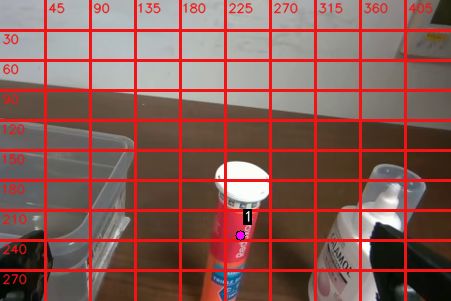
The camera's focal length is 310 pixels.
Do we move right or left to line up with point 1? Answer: Right.
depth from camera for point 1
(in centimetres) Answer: 19.1 cm.
